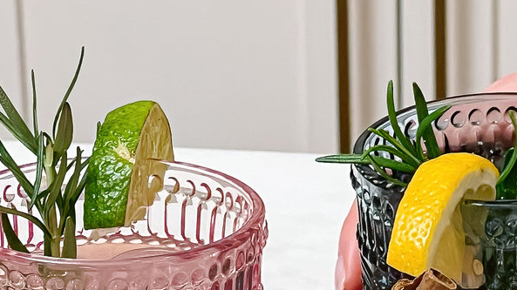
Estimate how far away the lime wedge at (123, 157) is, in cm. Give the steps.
Edges: (139, 100), (119, 227)
Real span ≈ 3.5 cm
Apparent span = √((139 - 119)² + (227 - 100)²) = 129 px
Focal length ≈ 3270 px
Distance from the camera = focal length · real span / apparent span = 3270 · 3.5 / 129 = 88.7 cm
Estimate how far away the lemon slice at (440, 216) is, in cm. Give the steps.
Edges: (474, 153), (448, 277)
Real span ≈ 3.4 cm
Apparent span = √((474 - 448)² + (277 - 153)²) = 127 px
Distance from the camera = focal length · real span / apparent span = 3270 · 3.4 / 127 = 87.5 cm
